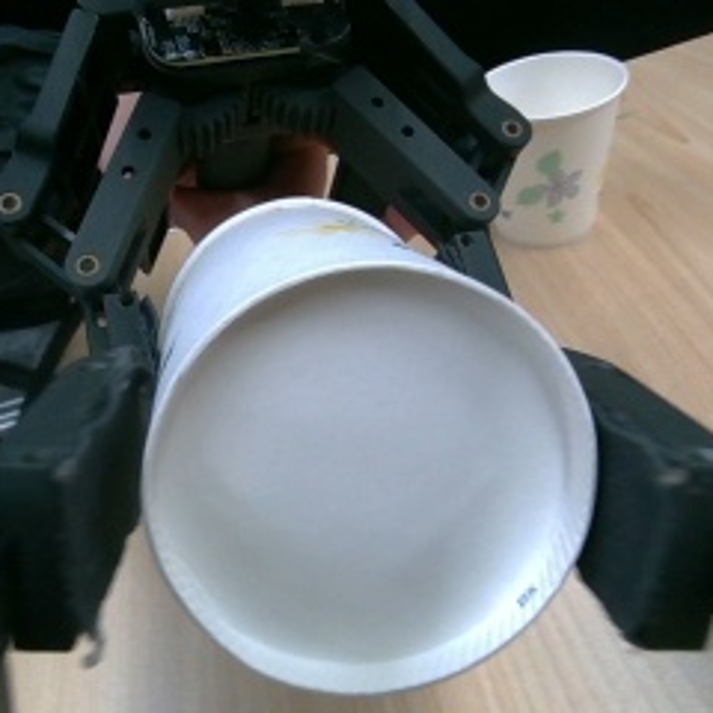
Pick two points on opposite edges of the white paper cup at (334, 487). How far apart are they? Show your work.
Physical span ≈ 5.2 cm
Opposite edges: (235, 653), (461, 276)
Apparent span = √((461 − 235)² + (653 − 276)²) = 440 px
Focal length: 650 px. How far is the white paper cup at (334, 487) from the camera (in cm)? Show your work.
Distance = focal length × physical span ÷ apparent span = 650 × 5.2 ÷ 440 = 7.7 cm
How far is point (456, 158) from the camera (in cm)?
14.9
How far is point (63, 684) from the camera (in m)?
0.244
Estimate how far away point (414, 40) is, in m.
0.153
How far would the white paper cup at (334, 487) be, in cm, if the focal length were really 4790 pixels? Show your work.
Distance = focal length × physical span ÷ apparent span = 4790 × 5.2 ÷ 440 = 56.6 cm
